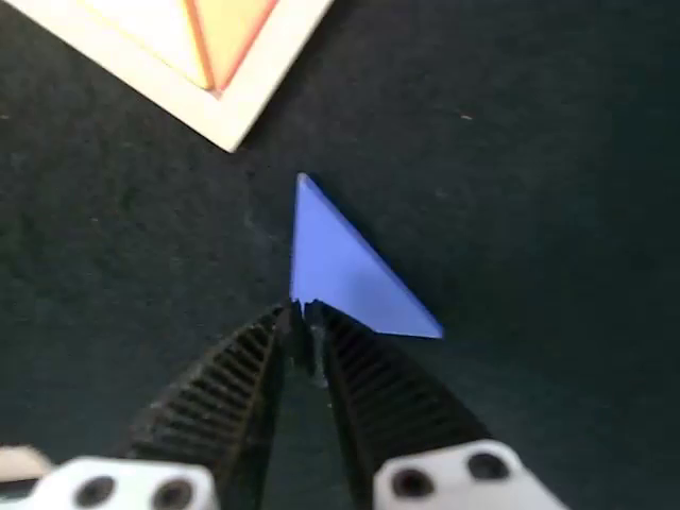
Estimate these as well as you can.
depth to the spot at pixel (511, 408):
0.171 m
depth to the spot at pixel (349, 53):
0.120 m
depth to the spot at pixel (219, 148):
0.132 m
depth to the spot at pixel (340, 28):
0.118 m
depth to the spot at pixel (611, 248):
0.141 m
